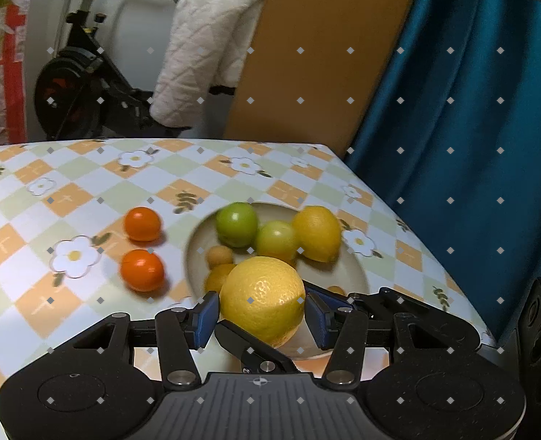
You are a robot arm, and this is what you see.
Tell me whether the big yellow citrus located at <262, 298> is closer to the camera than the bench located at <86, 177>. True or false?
True
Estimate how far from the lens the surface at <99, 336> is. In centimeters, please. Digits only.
7.5
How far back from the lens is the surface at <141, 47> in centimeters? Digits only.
101.1
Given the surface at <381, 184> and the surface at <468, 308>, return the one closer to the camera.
surface at <468, 308>
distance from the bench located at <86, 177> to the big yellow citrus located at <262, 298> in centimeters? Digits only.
31.9
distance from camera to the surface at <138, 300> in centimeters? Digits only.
21.4
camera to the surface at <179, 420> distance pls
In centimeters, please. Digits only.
4.2
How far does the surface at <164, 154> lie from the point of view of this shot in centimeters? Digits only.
40.7
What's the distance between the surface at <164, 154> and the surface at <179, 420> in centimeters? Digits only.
42.2
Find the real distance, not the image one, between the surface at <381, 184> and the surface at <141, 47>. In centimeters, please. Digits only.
123.3
